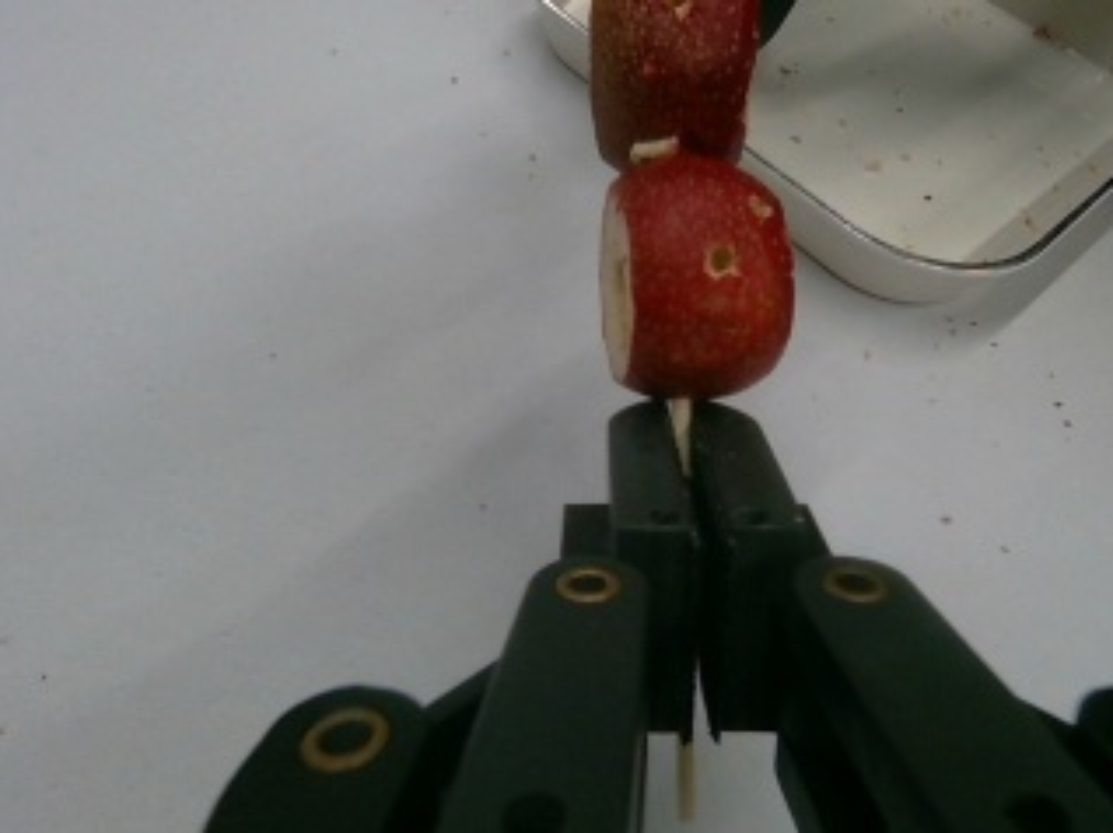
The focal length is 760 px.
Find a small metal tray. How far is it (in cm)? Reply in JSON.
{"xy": [967, 124], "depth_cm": 20.3}
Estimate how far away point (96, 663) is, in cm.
11.2
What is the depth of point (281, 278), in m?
0.154
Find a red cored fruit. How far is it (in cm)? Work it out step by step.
Position in the image: (694, 253)
Edges: (698, 159), (698, 397)
Size in the image = 397 − 159 = 238 px
Physical size ≈ 2.6 cm
Distance = focal length × physical size ÷ size in the image = 760 × 2.6 ÷ 238 = 8.3 cm
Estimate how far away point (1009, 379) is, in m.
0.160
